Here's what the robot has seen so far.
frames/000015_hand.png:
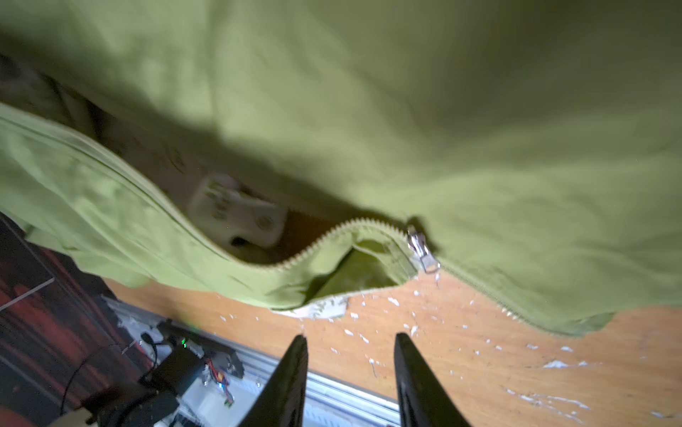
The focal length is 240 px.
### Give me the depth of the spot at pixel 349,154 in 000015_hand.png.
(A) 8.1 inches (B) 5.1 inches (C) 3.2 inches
B

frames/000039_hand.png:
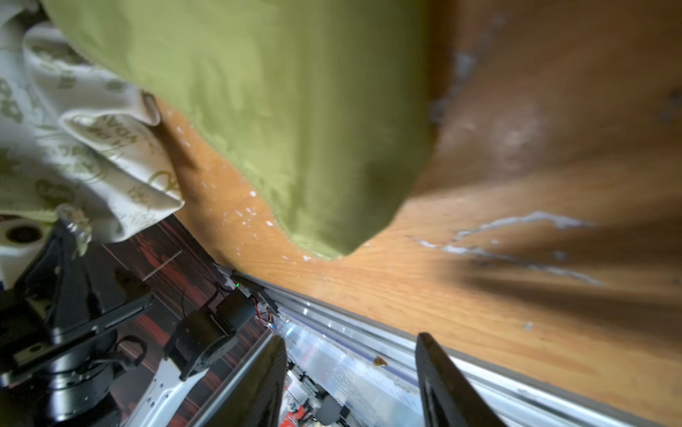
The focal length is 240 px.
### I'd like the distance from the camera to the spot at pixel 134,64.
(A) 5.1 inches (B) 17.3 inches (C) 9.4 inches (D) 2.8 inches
A

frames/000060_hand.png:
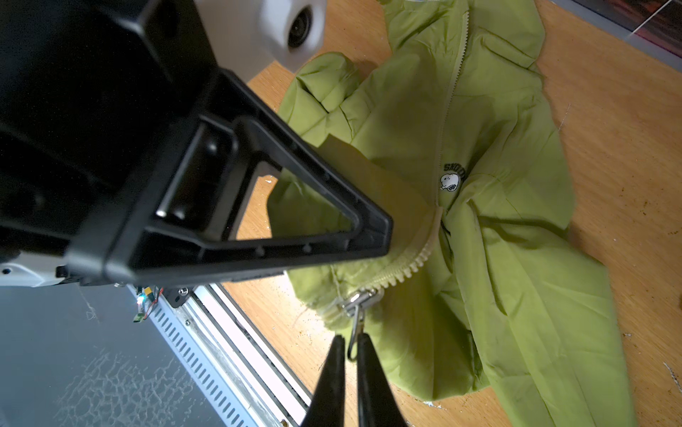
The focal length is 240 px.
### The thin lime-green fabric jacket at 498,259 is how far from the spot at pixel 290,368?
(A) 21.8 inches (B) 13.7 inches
B

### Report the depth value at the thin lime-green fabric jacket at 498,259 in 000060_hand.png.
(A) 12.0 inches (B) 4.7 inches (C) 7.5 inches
A

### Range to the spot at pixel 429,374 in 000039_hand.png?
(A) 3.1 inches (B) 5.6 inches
A

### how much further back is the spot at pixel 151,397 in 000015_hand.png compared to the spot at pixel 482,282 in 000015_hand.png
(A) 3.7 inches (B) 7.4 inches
B

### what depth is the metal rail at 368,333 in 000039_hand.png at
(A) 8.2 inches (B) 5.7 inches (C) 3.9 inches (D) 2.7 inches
A

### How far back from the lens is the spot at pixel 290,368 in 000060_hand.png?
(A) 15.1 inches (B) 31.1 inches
A

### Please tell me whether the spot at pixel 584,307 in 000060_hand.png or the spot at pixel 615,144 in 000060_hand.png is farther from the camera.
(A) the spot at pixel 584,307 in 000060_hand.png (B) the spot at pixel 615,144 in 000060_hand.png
B

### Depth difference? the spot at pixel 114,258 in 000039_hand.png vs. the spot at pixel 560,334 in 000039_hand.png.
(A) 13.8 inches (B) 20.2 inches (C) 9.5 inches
B

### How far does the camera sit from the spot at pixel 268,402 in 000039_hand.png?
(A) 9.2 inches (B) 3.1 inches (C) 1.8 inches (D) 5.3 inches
B

